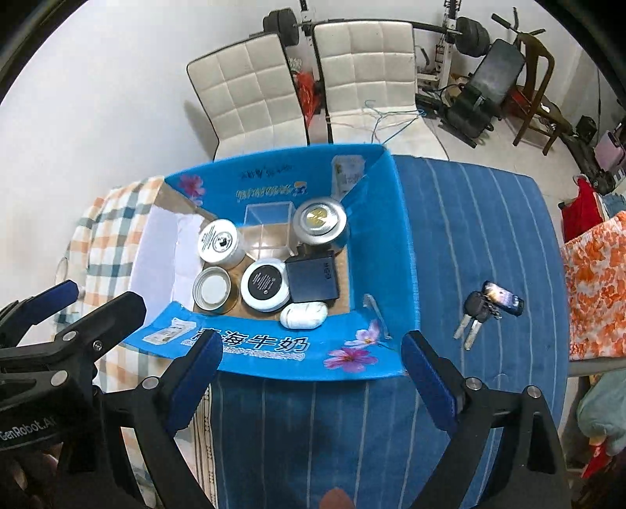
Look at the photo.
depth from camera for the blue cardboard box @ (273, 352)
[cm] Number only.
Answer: 23.3
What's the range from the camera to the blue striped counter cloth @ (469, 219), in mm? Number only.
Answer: 320
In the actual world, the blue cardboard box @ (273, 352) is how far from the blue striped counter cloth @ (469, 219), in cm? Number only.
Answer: 34.5
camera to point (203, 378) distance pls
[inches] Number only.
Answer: 3.5
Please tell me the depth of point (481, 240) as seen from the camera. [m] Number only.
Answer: 0.306
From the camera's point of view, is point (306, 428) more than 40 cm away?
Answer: no
